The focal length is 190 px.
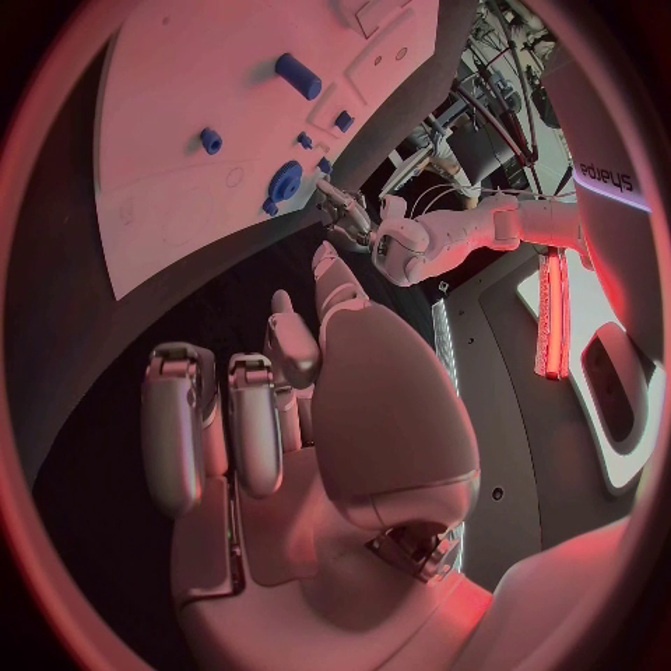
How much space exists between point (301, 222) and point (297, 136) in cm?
32.0

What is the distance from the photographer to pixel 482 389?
1.309 metres

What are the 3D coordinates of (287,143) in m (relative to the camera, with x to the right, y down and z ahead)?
(-0.053, -0.191, 0.186)

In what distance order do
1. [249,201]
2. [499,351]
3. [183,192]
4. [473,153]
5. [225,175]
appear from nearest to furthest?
[183,192], [225,175], [249,201], [473,153], [499,351]

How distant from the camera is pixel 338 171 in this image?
1.280 feet

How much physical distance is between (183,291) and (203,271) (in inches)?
1.66

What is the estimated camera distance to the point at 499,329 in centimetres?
147.1

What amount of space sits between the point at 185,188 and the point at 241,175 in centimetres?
7.1

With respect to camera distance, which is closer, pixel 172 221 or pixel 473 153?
pixel 172 221

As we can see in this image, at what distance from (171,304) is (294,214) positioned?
312 mm

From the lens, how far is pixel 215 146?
0.096 metres

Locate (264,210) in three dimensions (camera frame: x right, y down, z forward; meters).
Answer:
(-0.101, -0.156, 0.262)

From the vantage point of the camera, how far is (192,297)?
28.4 centimetres

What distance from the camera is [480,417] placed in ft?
3.911

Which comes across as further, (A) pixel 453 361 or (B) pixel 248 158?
(A) pixel 453 361

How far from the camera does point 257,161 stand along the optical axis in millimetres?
175

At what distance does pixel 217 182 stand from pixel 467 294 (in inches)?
111.74

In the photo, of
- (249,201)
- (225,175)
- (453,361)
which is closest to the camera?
(225,175)

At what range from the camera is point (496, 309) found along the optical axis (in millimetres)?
1617

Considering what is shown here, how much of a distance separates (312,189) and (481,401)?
68.62 inches

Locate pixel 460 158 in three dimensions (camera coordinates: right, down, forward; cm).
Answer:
(93.7, -101.0, 93.3)

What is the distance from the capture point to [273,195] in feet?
0.785

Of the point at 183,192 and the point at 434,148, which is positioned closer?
the point at 183,192
